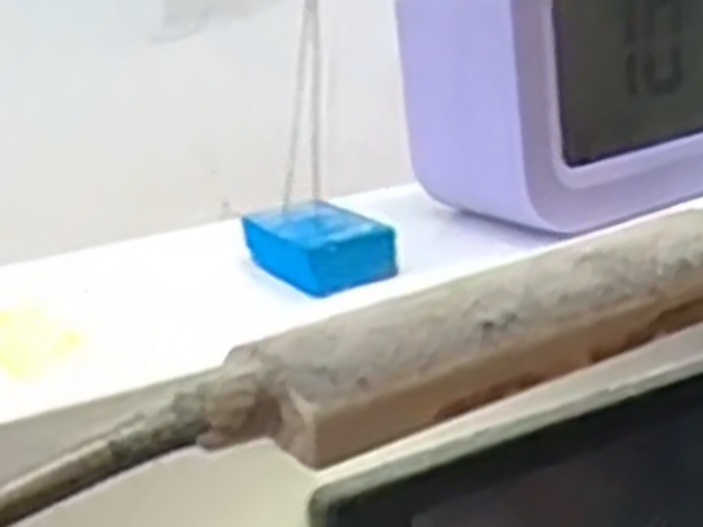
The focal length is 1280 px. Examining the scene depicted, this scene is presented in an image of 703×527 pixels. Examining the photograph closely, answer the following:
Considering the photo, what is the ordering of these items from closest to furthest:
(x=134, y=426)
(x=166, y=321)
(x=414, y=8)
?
(x=134, y=426)
(x=166, y=321)
(x=414, y=8)

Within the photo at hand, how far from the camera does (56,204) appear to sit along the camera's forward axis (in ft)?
1.79

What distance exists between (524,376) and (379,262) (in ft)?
0.39

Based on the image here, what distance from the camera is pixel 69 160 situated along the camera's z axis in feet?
1.78

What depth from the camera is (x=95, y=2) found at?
20.67 inches

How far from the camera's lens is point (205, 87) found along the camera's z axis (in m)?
0.54

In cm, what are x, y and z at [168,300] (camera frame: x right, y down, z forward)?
(-4.1, 0.8, 30.7)

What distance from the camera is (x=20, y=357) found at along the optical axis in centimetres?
27.6

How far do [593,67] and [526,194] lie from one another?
1.46 inches

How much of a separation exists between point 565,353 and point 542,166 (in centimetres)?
12.6

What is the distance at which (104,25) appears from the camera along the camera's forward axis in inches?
20.80

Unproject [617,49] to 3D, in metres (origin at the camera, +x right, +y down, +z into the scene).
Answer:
(0.067, -0.055, 0.319)

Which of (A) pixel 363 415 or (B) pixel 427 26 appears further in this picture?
(B) pixel 427 26

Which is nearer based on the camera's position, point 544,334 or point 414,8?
point 544,334

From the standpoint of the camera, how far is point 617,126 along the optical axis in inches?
12.55

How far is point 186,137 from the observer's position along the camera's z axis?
0.54 meters

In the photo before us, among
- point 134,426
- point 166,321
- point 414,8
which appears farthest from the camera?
point 414,8

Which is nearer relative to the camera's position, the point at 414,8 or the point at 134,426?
the point at 134,426

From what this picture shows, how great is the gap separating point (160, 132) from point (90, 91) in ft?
0.10

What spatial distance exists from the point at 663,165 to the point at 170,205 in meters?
0.27

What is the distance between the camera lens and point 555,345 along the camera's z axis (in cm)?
18.6

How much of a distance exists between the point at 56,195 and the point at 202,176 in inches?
2.27

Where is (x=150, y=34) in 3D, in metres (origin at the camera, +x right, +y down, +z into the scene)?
(-0.079, -0.092, 0.529)
